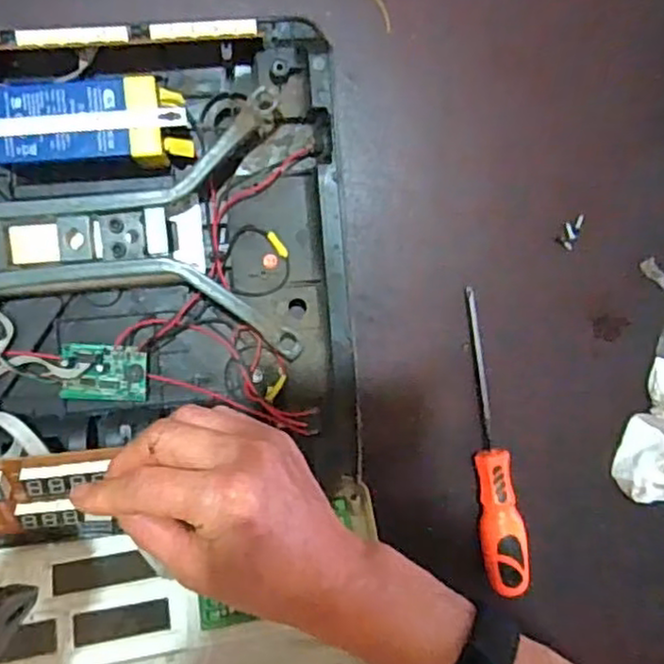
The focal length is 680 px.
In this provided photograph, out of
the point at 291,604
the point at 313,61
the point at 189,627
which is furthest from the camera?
the point at 189,627

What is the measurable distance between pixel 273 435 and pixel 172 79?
0.258 m

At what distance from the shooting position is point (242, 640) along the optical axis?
1.467ft

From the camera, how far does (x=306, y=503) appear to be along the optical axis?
33.9 centimetres

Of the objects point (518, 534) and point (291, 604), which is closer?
point (291, 604)

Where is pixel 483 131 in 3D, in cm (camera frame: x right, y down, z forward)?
(11.3, -14.9, 50.2)

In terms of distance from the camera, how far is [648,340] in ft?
1.735

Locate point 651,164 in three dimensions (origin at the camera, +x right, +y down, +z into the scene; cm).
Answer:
(24.4, -12.8, 51.7)

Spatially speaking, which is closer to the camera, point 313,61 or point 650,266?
point 313,61

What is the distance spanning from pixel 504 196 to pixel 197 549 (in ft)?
1.098

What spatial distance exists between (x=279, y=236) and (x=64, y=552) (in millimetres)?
269

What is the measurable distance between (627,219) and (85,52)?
403 millimetres

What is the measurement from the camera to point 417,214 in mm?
502

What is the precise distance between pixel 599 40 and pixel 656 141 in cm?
8.8

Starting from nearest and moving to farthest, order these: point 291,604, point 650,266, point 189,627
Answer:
1. point 291,604
2. point 189,627
3. point 650,266

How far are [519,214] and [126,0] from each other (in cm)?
31.8

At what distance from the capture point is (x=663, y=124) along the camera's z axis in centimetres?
51.4

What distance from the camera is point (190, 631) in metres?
0.462

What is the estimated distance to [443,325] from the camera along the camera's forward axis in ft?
1.672

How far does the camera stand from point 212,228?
0.451m

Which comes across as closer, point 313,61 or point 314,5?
point 313,61

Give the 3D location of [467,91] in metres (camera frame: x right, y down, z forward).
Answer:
(0.100, -0.177, 0.498)

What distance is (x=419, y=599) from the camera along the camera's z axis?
33.4 cm
